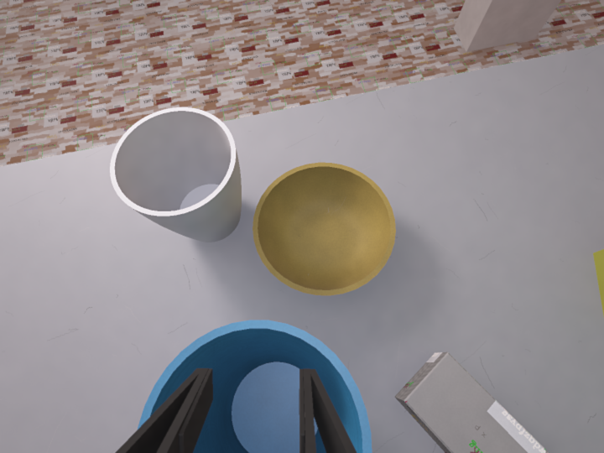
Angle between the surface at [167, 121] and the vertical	3 deg
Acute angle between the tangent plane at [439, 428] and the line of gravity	90 deg
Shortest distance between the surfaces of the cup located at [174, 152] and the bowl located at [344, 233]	0.010 metres
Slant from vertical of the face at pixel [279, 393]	90 deg
